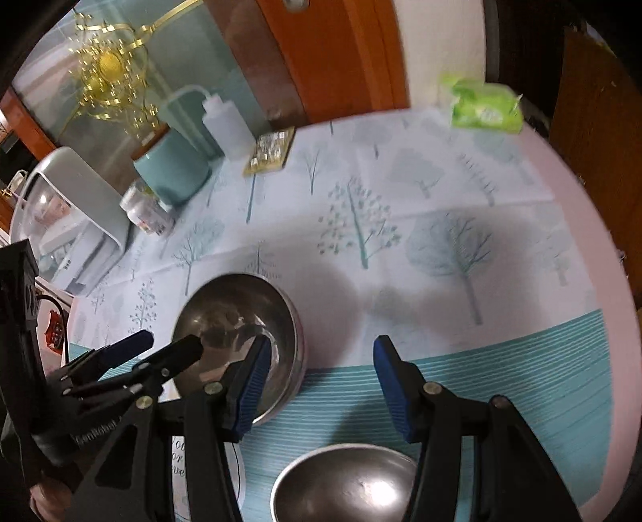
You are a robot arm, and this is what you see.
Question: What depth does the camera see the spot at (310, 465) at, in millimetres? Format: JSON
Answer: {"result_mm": 120}

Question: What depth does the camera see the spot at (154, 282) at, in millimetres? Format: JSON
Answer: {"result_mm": 314}

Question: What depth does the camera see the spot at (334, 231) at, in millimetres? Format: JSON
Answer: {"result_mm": 258}

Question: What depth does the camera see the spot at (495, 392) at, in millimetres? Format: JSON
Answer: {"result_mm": 148}

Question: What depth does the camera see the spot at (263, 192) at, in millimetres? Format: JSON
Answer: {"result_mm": 323}

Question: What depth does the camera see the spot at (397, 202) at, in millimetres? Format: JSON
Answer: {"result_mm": 253}

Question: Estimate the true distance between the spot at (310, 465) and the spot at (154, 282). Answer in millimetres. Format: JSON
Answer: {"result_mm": 335}

